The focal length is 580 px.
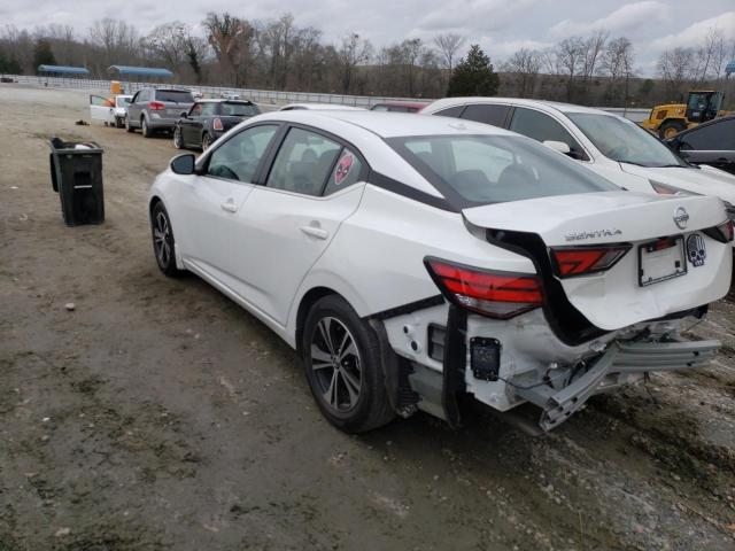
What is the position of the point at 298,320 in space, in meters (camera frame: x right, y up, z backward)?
(-0.41, -0.27, -3.40)

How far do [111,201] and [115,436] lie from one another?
22.4 feet

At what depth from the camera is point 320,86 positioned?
231ft

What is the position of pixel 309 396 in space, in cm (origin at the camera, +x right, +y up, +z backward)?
(-36, -75, -358)

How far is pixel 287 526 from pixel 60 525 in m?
0.96

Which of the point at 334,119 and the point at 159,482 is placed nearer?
the point at 159,482

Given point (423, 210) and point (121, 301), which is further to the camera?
point (121, 301)

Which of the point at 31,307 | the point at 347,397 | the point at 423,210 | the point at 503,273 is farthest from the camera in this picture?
the point at 31,307

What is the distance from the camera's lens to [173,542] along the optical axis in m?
2.40

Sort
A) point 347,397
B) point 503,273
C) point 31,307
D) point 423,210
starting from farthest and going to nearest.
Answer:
point 31,307
point 347,397
point 423,210
point 503,273

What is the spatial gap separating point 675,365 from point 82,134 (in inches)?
745

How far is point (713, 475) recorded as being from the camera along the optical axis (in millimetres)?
3018

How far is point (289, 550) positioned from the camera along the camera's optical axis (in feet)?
7.85

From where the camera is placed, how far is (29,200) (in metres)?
8.57

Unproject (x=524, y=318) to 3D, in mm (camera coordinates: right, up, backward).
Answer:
(637, -175, -2338)

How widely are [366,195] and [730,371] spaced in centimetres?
319

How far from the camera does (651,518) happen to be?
105 inches

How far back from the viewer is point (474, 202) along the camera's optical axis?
107 inches

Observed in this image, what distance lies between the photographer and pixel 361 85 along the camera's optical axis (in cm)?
6556

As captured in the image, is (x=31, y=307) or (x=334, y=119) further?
(x=31, y=307)

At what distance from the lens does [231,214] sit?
401 centimetres

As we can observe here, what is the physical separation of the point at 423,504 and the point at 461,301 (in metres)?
1.04

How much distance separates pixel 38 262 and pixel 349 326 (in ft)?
14.5
